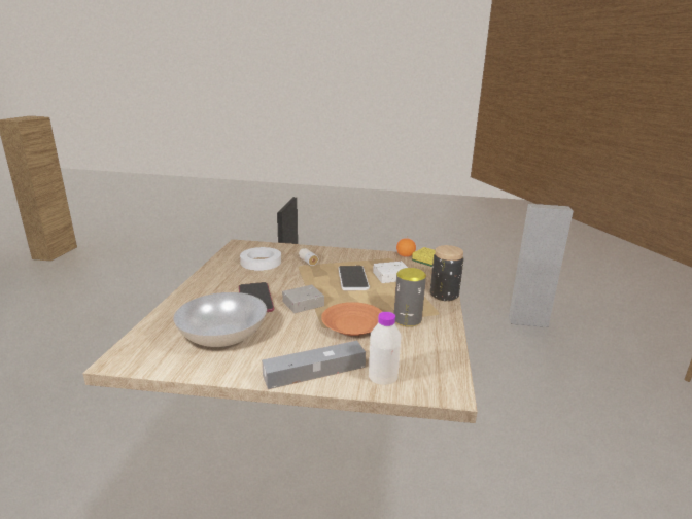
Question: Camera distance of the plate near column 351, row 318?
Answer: 1.083 m

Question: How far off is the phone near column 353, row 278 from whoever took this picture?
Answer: 1.274 m

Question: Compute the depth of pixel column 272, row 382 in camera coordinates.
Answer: 0.851 m

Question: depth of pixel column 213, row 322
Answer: 1.055 m

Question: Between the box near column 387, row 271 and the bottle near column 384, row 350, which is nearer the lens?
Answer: The bottle

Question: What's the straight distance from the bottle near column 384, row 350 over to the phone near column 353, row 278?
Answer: 0.452 m

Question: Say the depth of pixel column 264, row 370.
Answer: 0.864 m

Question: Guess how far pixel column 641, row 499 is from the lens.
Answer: 1.623 m

